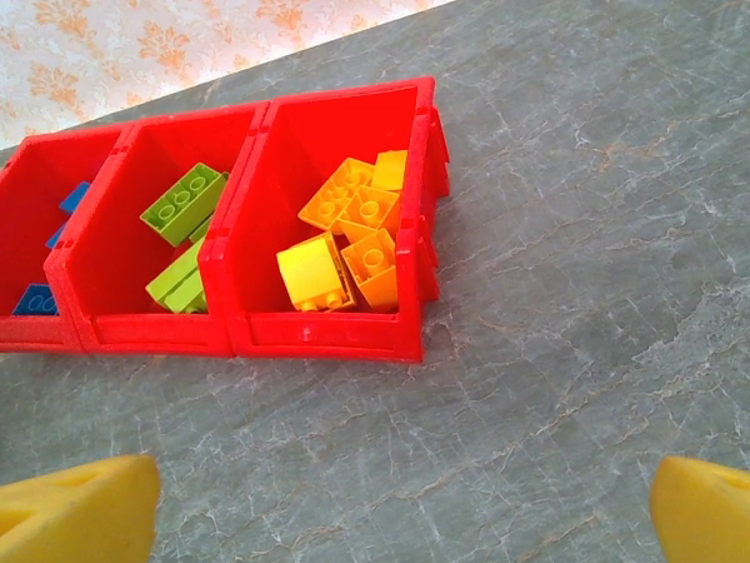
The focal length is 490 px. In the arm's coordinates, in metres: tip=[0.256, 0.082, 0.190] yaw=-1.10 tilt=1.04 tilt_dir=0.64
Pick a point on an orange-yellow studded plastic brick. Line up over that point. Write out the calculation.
Orange-yellow studded plastic brick: pixel (326, 205)
Where the gripper would land: (509, 554)
Offset right in the picture ≈ -0.102 m
Offset up in the picture ≈ 0.225 m
Picture right, in the arm's axes = (cos(yaw), sin(yaw)) = (cos(-1.10), sin(-1.10)) = (0.454, -0.891)
Picture up, in the arm's axes = (-sin(yaw), cos(yaw)) = (0.891, 0.454)
Move = offset right × picture right + offset up × picture up = -0.102 × (0.454, -0.891) + 0.225 × (0.891, 0.454) = (0.154, 0.193) m
New position = tip + move = (0.256, 0.082) + (0.154, 0.193) = (0.410, 0.275) m
Length of the move = √(0.154² + 0.193²) = 0.247 m
Lined up to begin with (within 0.02 m)? 0.247 ≥ 0.02, so no
